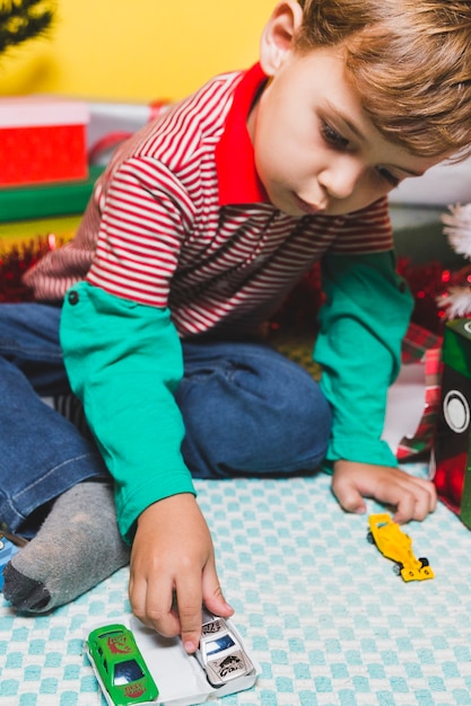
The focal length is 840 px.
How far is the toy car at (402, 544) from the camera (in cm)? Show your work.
Opposite edges: (370, 514), (424, 580)
True size: about 7.3 cm
Size in pixels = sqrt((424 - 370)^2 + (580 - 514)^2) = 85 px
Depth = focal length * true size / size in pixels = 840 * 7.3 / 85 = 72.1 cm
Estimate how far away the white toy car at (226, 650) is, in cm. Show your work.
Opposite edges: (203, 611), (236, 679)
True size: about 5.2 cm
Size in pixels = sqrt((236 - 203)^2 + (679 - 611)^2) = 76 px
Depth = focal length * true size / size in pixels = 840 * 5.2 / 76 = 57.5 cm
